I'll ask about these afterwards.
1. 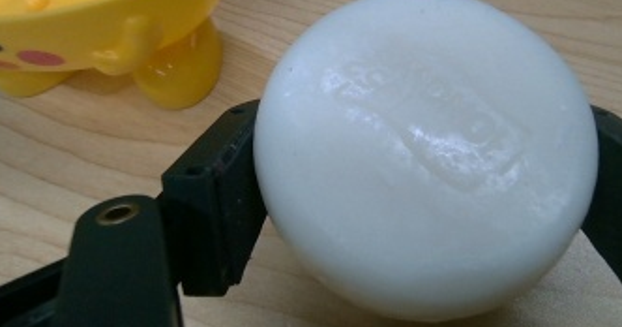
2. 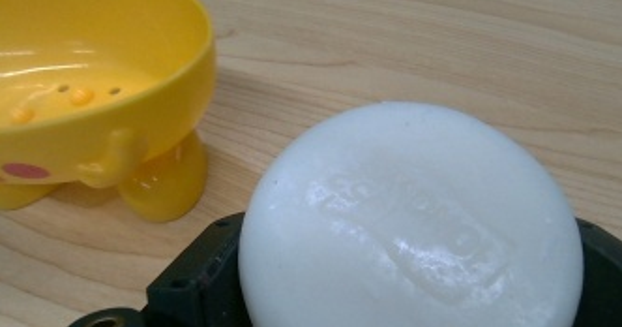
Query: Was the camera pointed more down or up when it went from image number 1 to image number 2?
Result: Up.
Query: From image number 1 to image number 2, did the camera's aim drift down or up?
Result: Up.
